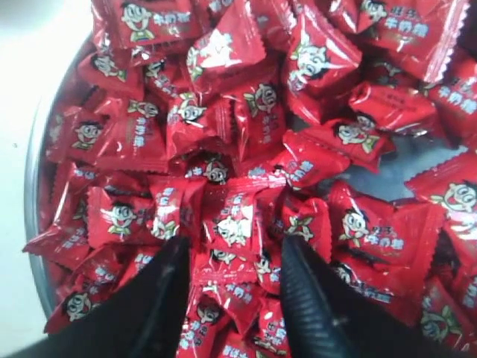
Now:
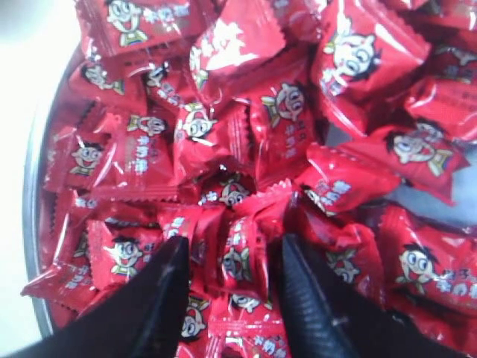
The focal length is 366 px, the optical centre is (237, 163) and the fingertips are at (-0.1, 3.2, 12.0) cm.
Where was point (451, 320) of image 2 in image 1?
[377, 266]
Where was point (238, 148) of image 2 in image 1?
[223, 131]
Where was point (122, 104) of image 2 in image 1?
[123, 90]
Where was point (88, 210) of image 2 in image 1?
[86, 180]
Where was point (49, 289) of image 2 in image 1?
[47, 248]
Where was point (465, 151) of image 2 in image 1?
[388, 136]
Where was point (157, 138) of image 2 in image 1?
[152, 120]
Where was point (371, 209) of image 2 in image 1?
[322, 181]
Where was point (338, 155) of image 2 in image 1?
[306, 141]
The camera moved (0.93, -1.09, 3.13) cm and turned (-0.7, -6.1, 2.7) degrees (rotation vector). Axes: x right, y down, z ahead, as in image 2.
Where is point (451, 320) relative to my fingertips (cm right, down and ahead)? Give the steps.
Match in image 1: (377, 266)
Lens distortion: small
With the camera's turn undone = (377, 266) rotated by (0.7, 6.1, -2.7) degrees = (428, 258)
Parallax in y = 258 − 320 = -62 px
Pixels from centre = 258 − 163 = 95 px
Depth = (focal length × move down − pixels from centre × move ahead) ÷ parallax = (366 × (-1.09) − 95 × 3.13) ÷ (-62) = (-398.94 − 297.35) ÷ (-62) = -696.29 ÷ (-62) = 11.2 cm
Right of the camera = (x − centre x) × depth ÷ focal length = (451 − 237) × 11.2 ÷ 366 = 6.5 cm
Down from the camera = (y − centre y) × depth ÷ focal length = (320 − 163) × 11.2 ÷ 366 = 4.8 cm
From the fingertips = (right, down, depth) − fingertips = (6.5, 4.8, 11.2) − (-0.1, 3.2, 12.0) = (6.6, 1.6, -0.8) cm
Would the fingertips close on that exact spot? no
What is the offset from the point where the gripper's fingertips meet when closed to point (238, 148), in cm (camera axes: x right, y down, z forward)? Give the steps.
Match in image 1: (223, 131)
Lens distortion: small
With the camera's turn undone = (223, 131) rotated by (0.7, 6.1, -2.7) degrees = (260, 126)
Parallax in x = 260 − 238 = 22 px
Pixels from centre = 260 − 237 = 23 px
Depth = (focal length × move right − pixels from centre × move ahead) ÷ parallax = (366 × 0.93 − 23 × 3.13) ÷ 22 = (340.38 − 71.99) ÷ 22 = 268.39 ÷ 22 = 12.2 cm
Right of the camera = (x − centre x) × depth ÷ focal length = (238 − 237) × 12.2 ÷ 366 = 0.0 cm
Down from the camera = (y − centre y) × depth ÷ focal length = (148 − 163) × 12.2 ÷ 366 = -0.5 cm
From the fingertips = (right, down, depth) − fingertips = (0.0, -0.5, 12.2) − (-0.1, 3.2, 12.0) = (0.1, -3.7, 0.2) cm
Would the fingertips close on that exact spot? no
